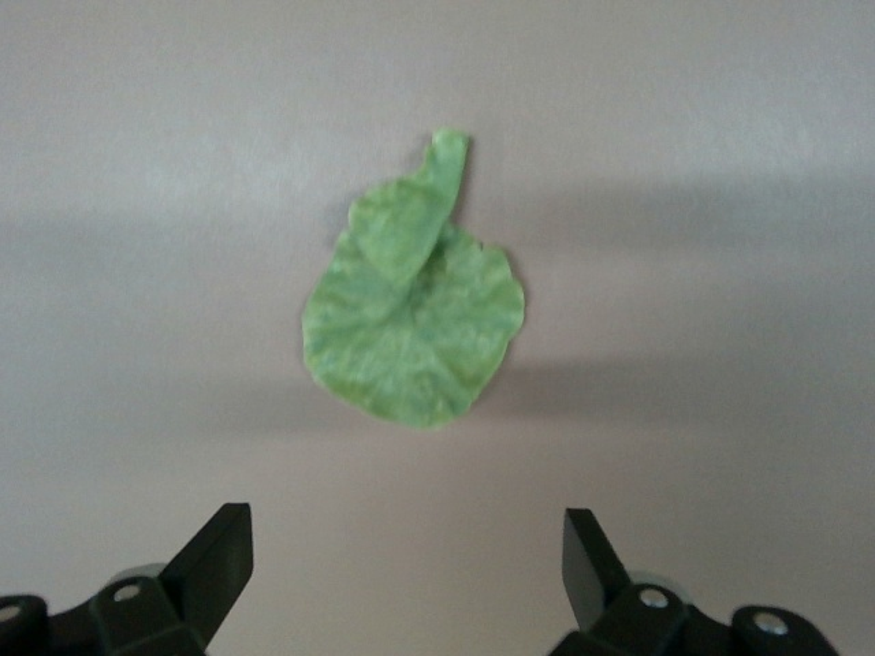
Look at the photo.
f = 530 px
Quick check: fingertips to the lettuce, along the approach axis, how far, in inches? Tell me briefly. Something like 4.4 inches.
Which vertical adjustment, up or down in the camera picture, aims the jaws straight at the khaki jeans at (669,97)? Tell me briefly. I'd need a view that shows the khaki jeans, and this one doesn't.
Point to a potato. No potato in view, so I can't say.
